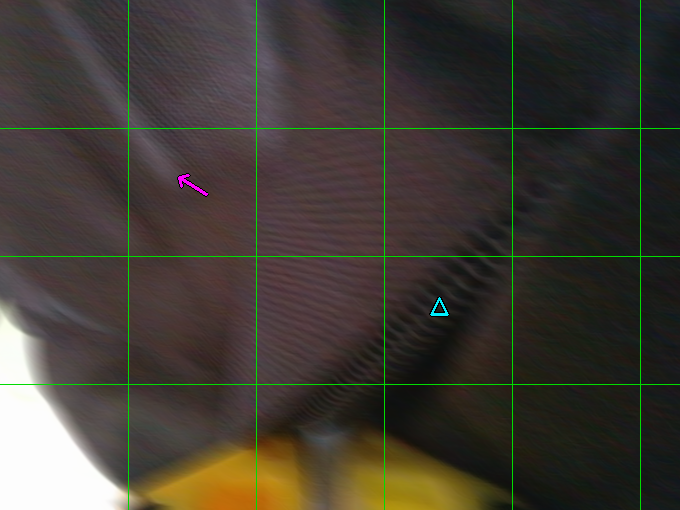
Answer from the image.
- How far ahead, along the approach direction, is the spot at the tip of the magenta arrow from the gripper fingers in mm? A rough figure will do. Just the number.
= 35
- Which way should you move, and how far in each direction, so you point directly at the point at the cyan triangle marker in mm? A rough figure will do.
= 13 to the right, 45 up
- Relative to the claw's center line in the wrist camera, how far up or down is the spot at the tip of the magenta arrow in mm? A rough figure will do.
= 47 up
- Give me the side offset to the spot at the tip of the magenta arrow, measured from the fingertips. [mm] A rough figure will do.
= 33 to the left
